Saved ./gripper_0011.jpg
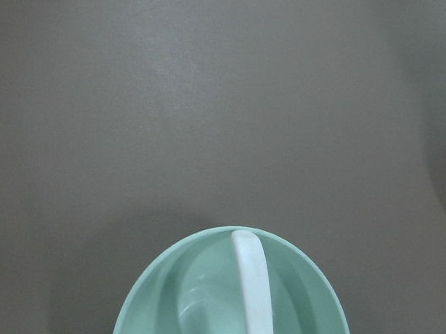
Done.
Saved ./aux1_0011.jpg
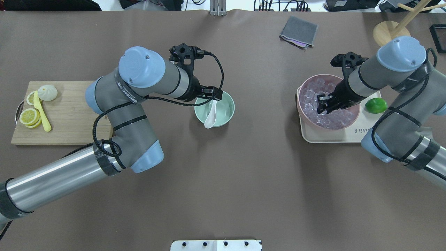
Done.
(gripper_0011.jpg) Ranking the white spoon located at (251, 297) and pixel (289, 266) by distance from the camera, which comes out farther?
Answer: Pixel (289, 266), by depth.
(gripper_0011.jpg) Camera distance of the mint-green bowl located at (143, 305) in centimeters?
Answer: The depth is 21.8 centimetres.
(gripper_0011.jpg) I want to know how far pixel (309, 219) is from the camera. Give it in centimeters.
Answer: Pixel (309, 219) sits about 30.7 centimetres away.
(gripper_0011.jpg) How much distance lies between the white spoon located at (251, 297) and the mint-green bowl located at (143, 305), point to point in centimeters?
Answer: I'd say 6.3 centimetres.
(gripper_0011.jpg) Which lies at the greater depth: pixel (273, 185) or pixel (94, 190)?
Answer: Pixel (273, 185).
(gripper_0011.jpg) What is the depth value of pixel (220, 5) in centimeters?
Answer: About 34.1 centimetres.
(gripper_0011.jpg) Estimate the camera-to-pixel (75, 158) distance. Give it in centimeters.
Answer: The depth is 26.0 centimetres.
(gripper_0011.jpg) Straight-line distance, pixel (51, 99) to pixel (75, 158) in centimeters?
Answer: roughly 4.6 centimetres
